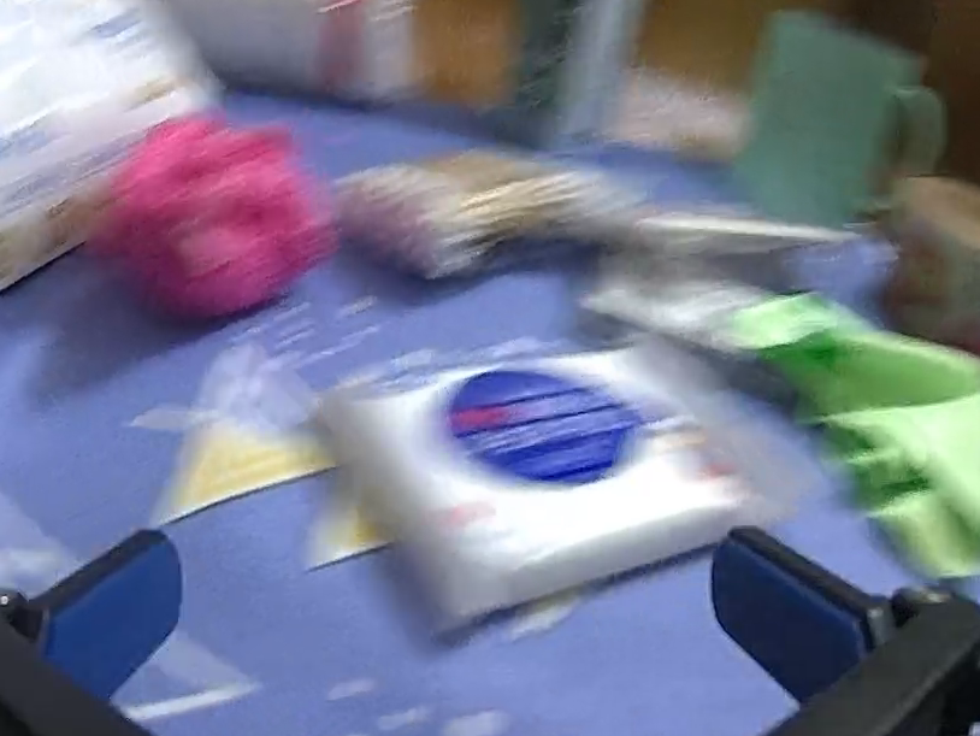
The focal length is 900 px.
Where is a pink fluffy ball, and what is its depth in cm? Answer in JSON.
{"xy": [217, 213], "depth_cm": 23.1}
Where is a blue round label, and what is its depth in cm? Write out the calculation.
Location: (548, 469)
Edge pixels: (445, 414), (634, 443)
Size in pixels = √((634 - 445)² + (443 - 414)²) = 191 px
Real size ≈ 4.9 cm
Depth = focal length · real size / size in pixels = 900 · 4.9 / 191 = 23.1 cm
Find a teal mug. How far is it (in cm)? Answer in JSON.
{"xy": [837, 123], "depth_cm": 42.0}
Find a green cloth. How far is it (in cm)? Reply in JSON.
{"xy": [909, 439], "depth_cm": 24.6}
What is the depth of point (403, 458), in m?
0.20
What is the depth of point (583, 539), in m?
0.19
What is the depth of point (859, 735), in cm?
6.7
